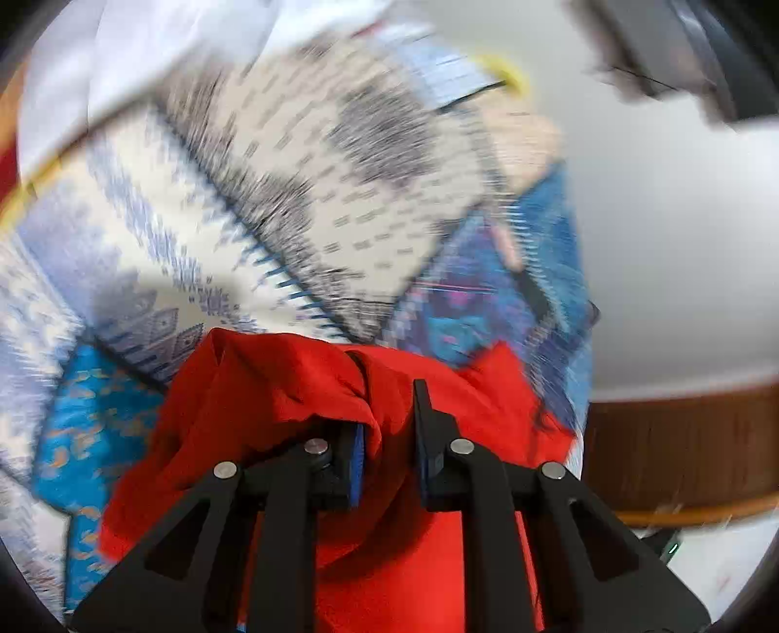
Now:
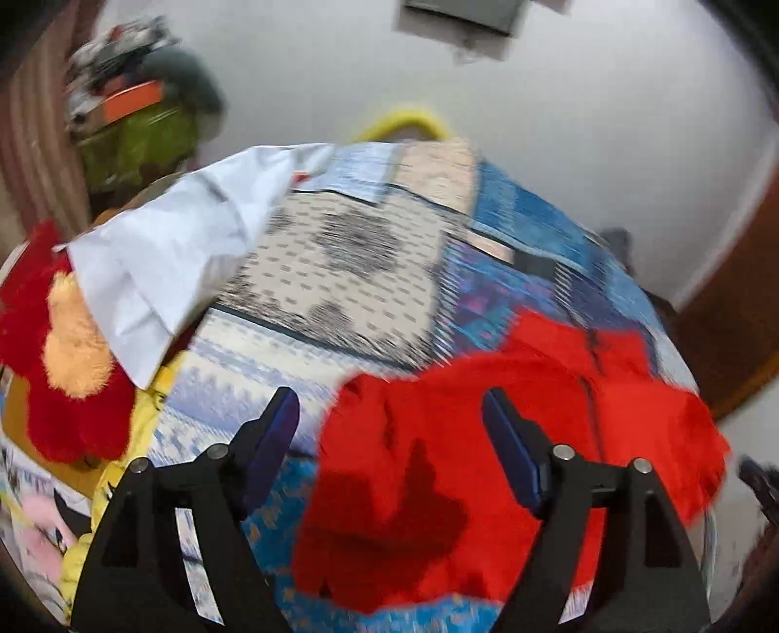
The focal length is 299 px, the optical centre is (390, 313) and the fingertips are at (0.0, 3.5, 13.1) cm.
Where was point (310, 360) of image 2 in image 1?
[222, 242]
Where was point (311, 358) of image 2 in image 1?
[224, 241]
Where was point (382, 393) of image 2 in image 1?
[289, 348]
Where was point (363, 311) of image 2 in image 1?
[330, 220]
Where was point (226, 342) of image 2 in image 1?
[131, 162]
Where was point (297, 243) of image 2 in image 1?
[312, 89]
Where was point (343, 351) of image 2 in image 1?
[268, 254]
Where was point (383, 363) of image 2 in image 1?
[312, 303]
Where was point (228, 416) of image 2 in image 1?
[78, 275]
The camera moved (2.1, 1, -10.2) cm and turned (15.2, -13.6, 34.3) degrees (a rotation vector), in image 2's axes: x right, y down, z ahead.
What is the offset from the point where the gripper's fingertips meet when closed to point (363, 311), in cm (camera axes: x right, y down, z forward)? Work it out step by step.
Same point in image 1: (330, 220)
Lens distortion: too large to triangulate
Depth by eye ≈ 31.9 cm
Right of the camera = (x − centre x) × depth ÷ focal length = (363 − 390) × 31.9 ÷ 299 = -2.9 cm
Down from the camera = (y − centre y) × depth ÷ focal length = (311 − 313) × 31.9 ÷ 299 = -0.2 cm
From the fingertips = (right, down, depth) − fingertips = (-2.9, -0.2, 31.9) − (0.0, 3.5, 13.1) = (-2.9, -3.7, 18.8) cm
If I closed now, would that point be between the fingertips? no
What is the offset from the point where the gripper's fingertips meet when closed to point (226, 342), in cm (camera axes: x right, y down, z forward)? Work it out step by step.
Same point in image 1: (131, 162)
Lens distortion: large, but it has little effect on this depth
Corrected for the turn = (131, 162) rotated by (-15.2, 13.6, -34.3) degrees = (228, 381)
Disparity in y = 381 − 342 = 39 px
Pixels from centre = 381 − 313 = 68 px
Depth = (focal length × move down − pixels from centre × move ahead) ÷ disparity = (299 × 1 − 68 × (-10.2)) ÷ 39 = (299 − (-693.6)) ÷ 39 = 992.6 ÷ 39 = 25.5 cm
Right of the camera ≈ -15.7 cm
Down from the camera ≈ 2.7 cm
From the fingertips = (right, down, depth) − fingertips = (-15.7, 2.7, 25.5) − (0.0, 3.5, 13.1) = (-15.7, -0.8, 12.4) cm
If I closed now, would that point be between the fingertips? no
